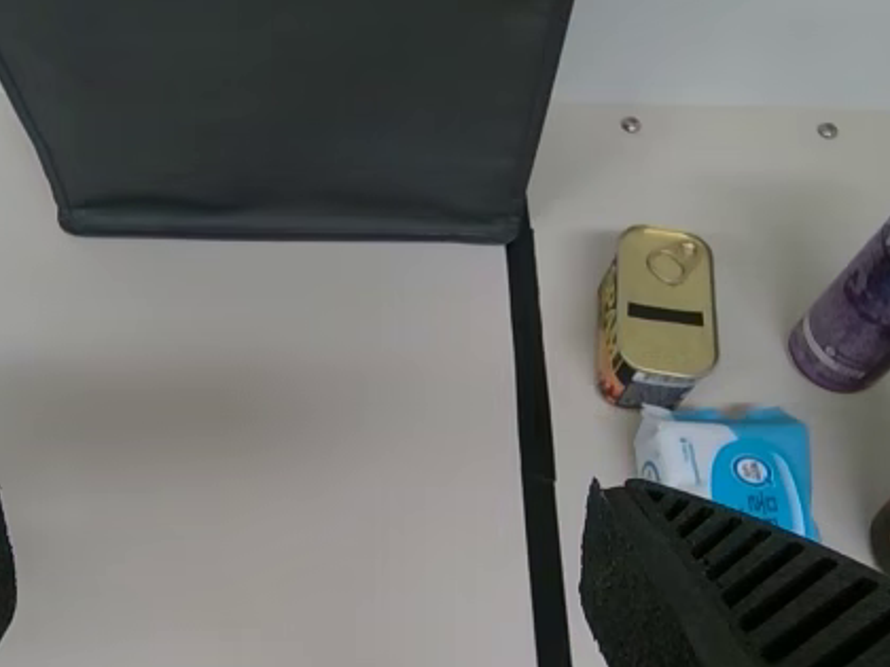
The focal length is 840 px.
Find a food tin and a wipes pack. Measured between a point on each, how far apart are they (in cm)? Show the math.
Food tin: pixel (660, 331), depth ≈ 46.5 cm
Wipes pack: pixel (744, 462), depth ≈ 42.3 cm
Offset across the image ≈ 7.8 cm
Depth offset = 46.5 - 42.3 = 4.2 cm
Straight-line distance = √(offset across the image² + depth offset²) = √(7.8² + 4.2²) = 8.9 cm
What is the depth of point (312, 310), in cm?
52.1
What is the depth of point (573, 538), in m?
0.462
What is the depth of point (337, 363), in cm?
50.5
